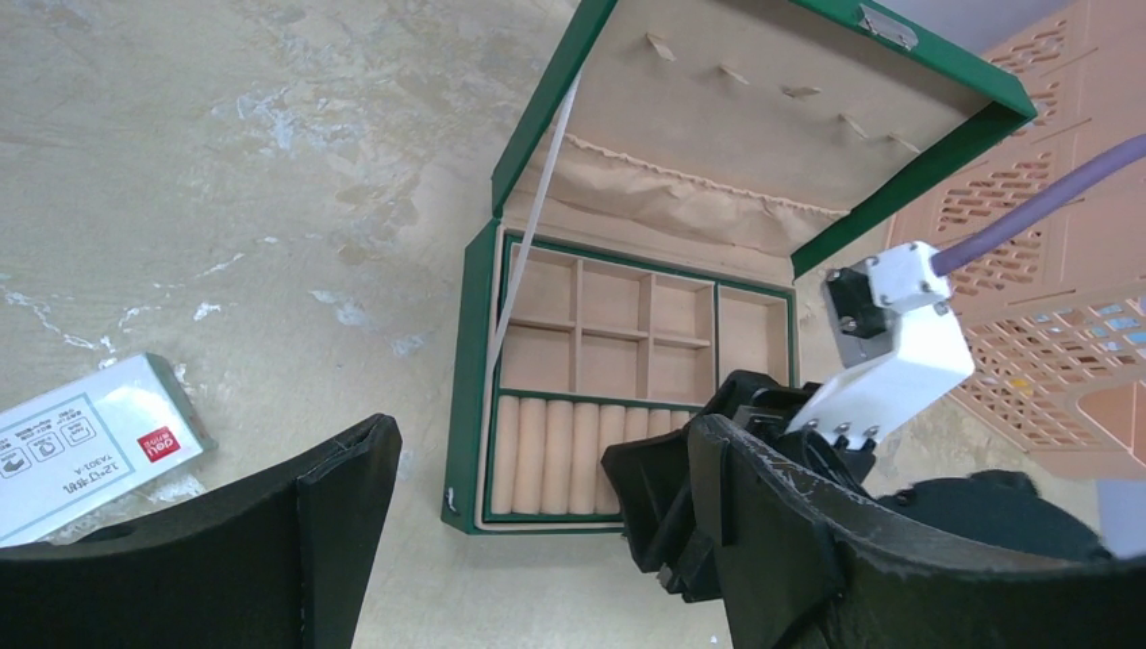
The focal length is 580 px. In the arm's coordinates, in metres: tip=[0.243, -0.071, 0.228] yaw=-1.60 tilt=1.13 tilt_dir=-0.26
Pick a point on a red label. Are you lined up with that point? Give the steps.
Red label: pixel (157, 442)
Spot straight below the gripper: (407, 453)
Error right in the image ≈ -0.117 m
Error up in the image ≈ 0.002 m
Image right, in the arm's axes = (cos(yaw), sin(yaw)) = (cos(-1.60), sin(-1.60)) = (-0.029, -1.000)
Image up, in the arm's axes = (-sin(yaw), cos(yaw)) = (1.000, -0.029)
Move = error right · image right + error up · image up = -0.117 · (-0.029, -1.000) + 0.002 · (1.000, -0.029) = (0.005, 0.117) m
Target = tip + move = (0.243, -0.071) + (0.005, 0.117) = (0.248, 0.046) m
Length of the move = √(0.005² + 0.117²) = 0.117 m
Lined up (within 0.02 m)? 0.117 ≥ 0.02, so no
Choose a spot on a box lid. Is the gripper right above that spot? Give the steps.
Box lid: pixel (802, 104)
Spot straight below the gripper: (407, 453)
Error right in the image ≈ 0.152 m
Error up in the image ≈ 0.169 m
Image right, in the arm's axes = (cos(yaw), sin(yaw)) = (cos(-1.60), sin(-1.60)) = (-0.029, -1.000)
Image up, in the arm's axes = (-sin(yaw), cos(yaw)) = (1.000, -0.029)
Move = error right · image right + error up · image up = 0.152 · (-0.029, -1.000) + 0.169 · (1.000, -0.029) = (0.165, -0.157) m
Target = tip + move = (0.243, -0.071) + (0.165, -0.157) = (0.408, -0.228) m
Length of the move = √(0.165² + (-0.157)²) = 0.228 m
Lined up (within 0.02 m)? 0.228 ≥ 0.02, so no
